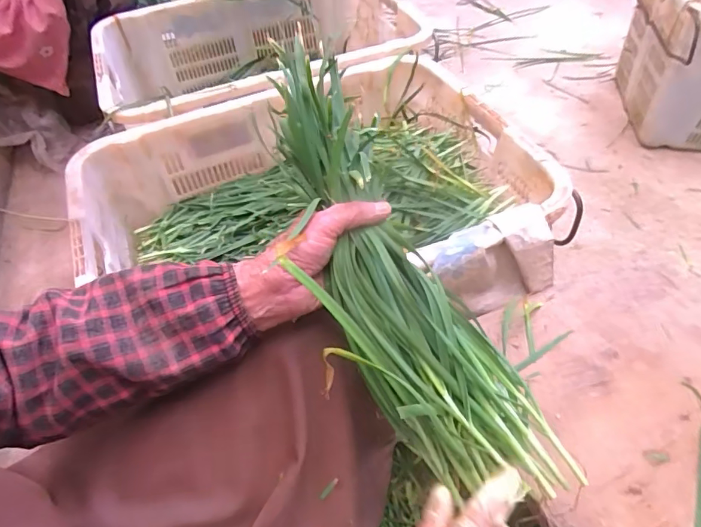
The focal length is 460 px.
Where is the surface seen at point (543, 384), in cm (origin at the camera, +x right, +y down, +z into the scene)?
(23.4, 14.6, 55.8)

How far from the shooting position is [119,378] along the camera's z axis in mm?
371

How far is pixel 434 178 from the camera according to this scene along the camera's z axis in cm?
78.2

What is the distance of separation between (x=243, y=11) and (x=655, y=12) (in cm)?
101.0

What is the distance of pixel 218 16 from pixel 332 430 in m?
1.08

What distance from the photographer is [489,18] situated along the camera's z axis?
5.723ft

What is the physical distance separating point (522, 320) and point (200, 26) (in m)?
1.04

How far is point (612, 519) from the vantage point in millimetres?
467

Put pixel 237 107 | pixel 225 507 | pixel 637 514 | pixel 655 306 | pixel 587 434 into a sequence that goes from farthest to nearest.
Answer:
pixel 237 107
pixel 655 306
pixel 587 434
pixel 637 514
pixel 225 507

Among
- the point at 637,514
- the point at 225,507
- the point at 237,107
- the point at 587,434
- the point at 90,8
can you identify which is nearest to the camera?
the point at 225,507

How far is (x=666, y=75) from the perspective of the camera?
3.627ft

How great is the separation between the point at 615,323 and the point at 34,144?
1.43 meters

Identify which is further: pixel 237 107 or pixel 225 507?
pixel 237 107

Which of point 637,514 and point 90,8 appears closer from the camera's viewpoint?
point 637,514

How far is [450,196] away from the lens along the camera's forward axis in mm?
774

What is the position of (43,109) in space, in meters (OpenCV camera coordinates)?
(-0.839, -0.422, 1.265)

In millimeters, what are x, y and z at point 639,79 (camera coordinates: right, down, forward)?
(798, -508, 1276)

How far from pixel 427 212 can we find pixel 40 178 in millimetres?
1146

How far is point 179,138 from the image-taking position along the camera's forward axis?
0.81 metres

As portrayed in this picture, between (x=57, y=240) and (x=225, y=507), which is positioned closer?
(x=225, y=507)

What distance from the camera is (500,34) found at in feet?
5.51

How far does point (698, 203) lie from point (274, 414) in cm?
115.9

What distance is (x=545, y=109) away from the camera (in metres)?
1.36
